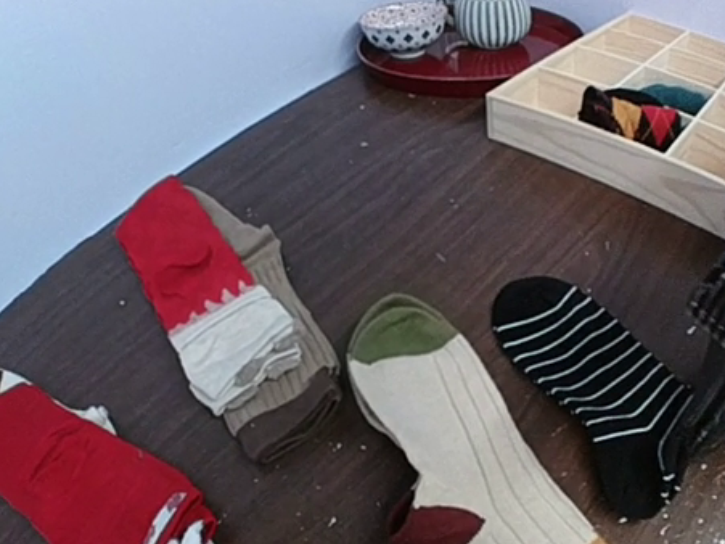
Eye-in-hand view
From the camera's point of view, which is nearer: point (425, 419) or point (380, 218)?
Point (425, 419)
From the camera's point of view, which is nearer: point (717, 235) or point (209, 66)?
Point (717, 235)
From the camera's point of view, which is nearer: point (208, 10) or point (576, 440)?
Point (576, 440)
What's the spatial distance between point (209, 66) and point (576, 440)? Measure in inches.
21.0 inches
From where this photo was taken, how far away is point (280, 419)? Measure in inches.
12.5 inches
